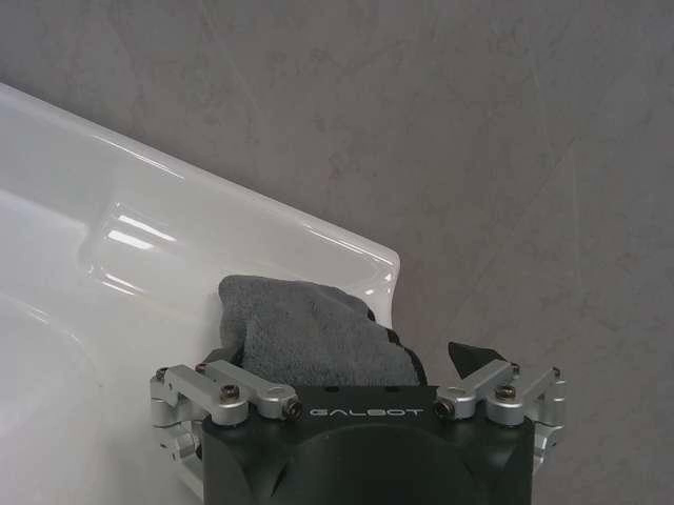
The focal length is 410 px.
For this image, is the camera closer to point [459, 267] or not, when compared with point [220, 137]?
no

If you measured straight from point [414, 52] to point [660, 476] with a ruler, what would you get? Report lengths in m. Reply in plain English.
The real-world distance between point [414, 52] and point [660, 476] is approximately 0.552 m.

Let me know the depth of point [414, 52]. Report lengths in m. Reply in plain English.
The distance from the camera to point [414, 52] is 0.281 m.

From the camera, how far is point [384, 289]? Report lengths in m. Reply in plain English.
Point [384, 289] lies at roughly 0.304 m from the camera.

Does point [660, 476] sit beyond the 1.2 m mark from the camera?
no

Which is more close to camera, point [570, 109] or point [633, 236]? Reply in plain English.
When point [570, 109] and point [633, 236] are compared by distance to the camera, the closer is point [570, 109].

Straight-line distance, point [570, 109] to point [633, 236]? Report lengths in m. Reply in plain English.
Point [570, 109] and point [633, 236] sit about 0.130 m from each other.

